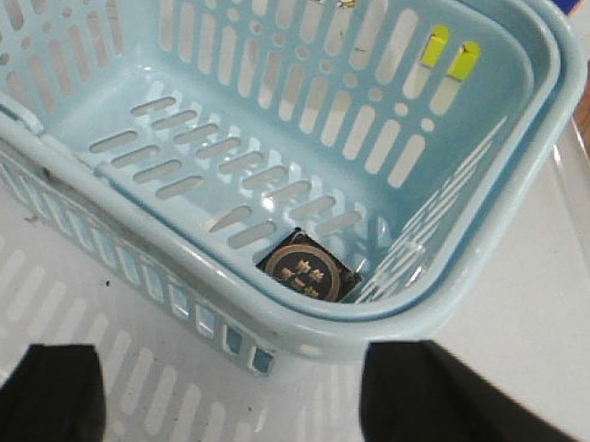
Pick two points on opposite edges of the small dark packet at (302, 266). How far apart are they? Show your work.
Real size ≈ 5.3 cm
Edges: (277, 247), (343, 297)
Apparent size = √((343 − 277)² + (297 − 247)²) = 83 px
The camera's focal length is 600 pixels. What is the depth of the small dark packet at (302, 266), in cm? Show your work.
Depth = focal length × real size / apparent size = 600 × 5.3 / 83 = 38.3 cm
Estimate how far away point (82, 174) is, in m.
0.23
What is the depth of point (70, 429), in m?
0.09
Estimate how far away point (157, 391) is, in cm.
38.1
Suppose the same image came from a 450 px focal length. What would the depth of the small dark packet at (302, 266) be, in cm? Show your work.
Depth = focal length × real size / apparent size = 450 × 5.3 / 83 = 28.7 cm
